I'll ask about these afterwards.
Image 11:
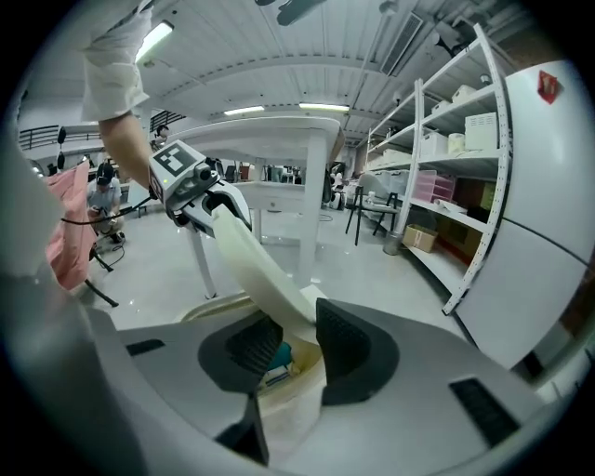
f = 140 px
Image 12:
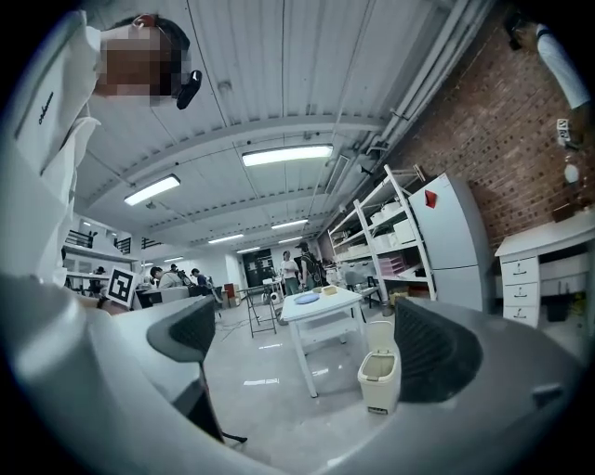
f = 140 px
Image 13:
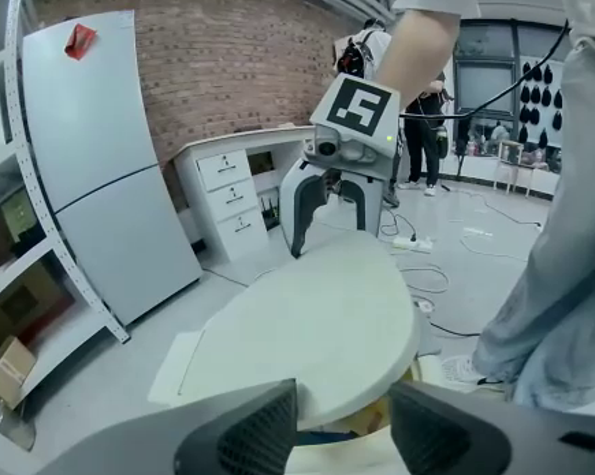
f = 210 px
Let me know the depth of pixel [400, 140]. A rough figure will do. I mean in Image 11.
5 ft.
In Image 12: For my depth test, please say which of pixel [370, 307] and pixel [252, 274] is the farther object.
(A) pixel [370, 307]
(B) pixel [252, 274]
(B)
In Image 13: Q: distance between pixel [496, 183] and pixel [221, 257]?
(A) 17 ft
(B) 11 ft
(B)
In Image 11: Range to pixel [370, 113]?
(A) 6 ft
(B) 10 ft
(B)
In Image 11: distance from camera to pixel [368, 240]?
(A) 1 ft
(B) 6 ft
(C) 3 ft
(B)
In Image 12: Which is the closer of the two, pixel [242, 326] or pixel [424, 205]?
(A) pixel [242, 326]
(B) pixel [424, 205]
(B)
